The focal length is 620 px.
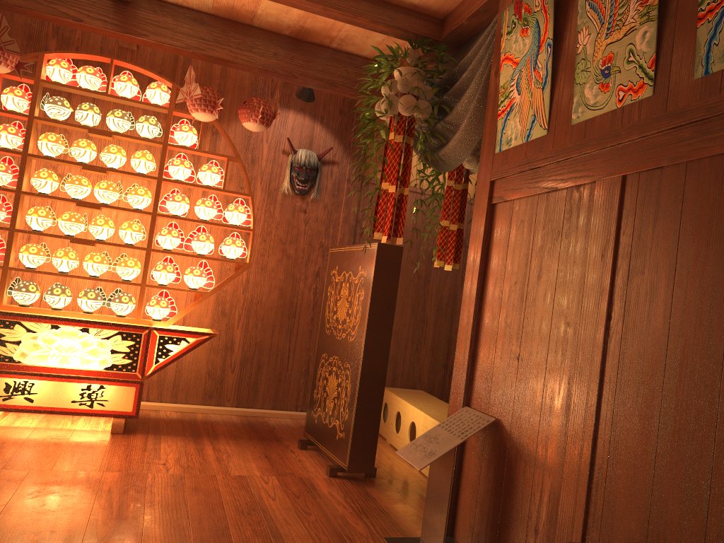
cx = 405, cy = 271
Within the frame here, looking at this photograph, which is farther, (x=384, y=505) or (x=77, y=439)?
(x=77, y=439)

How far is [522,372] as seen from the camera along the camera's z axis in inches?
88.4

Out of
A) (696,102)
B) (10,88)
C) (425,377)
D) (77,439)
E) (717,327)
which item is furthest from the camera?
(425,377)

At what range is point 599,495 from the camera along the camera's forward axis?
1788 millimetres

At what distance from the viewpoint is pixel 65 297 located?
3658 mm

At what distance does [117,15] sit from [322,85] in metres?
1.23

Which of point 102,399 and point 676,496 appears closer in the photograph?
point 676,496

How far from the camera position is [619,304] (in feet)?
5.98

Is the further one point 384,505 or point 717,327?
point 384,505

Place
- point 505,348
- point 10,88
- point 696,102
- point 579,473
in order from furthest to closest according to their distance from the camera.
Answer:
point 10,88 > point 505,348 > point 579,473 > point 696,102

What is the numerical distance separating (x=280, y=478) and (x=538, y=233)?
1.83 meters

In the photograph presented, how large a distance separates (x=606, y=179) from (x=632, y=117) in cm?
20

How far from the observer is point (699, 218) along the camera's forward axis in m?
1.59

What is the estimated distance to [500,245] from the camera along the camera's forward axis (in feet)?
8.28

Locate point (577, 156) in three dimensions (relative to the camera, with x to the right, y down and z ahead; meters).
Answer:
(0.58, -0.39, 2.10)

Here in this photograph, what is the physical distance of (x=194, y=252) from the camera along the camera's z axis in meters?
4.51

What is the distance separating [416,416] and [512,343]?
1.63 m

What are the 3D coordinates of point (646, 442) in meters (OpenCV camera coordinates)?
(0.64, 0.45, 1.65)

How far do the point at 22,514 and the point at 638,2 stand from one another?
2720 millimetres

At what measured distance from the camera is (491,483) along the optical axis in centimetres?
233

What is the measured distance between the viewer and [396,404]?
421 centimetres

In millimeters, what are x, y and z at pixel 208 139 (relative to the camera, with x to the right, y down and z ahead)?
(-1434, -961, 4555)

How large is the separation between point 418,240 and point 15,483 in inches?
129
